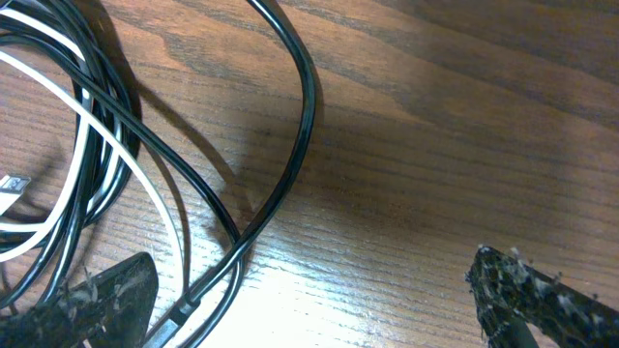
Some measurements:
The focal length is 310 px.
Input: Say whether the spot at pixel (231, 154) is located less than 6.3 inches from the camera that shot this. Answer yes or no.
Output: Yes
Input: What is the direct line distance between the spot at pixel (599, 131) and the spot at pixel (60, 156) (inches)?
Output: 8.3 inches
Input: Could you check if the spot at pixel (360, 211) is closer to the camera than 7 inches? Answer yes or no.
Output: Yes
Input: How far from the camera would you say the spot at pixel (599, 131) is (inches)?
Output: 4.4 inches
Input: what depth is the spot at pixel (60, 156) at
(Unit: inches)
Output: 5.2 inches
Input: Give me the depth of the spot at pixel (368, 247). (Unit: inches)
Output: 4.8 inches
